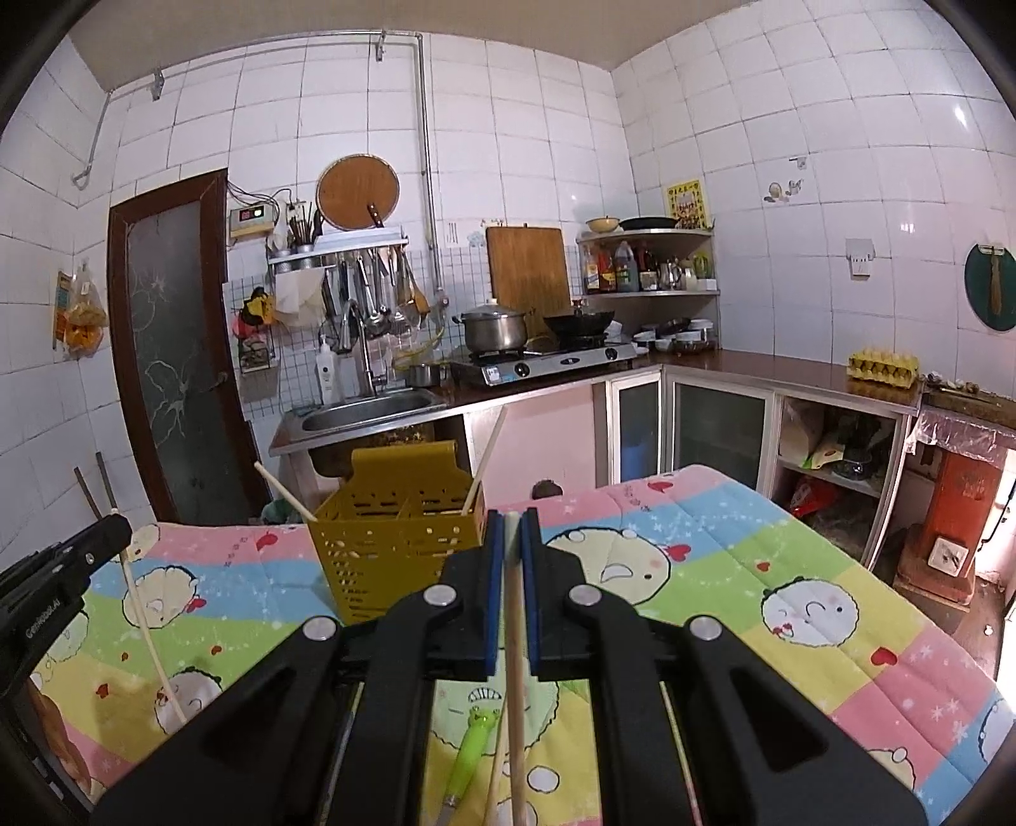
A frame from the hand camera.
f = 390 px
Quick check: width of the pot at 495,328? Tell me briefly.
Somewhere near 0.8 ft.
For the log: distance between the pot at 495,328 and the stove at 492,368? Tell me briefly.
approx 0.6 ft
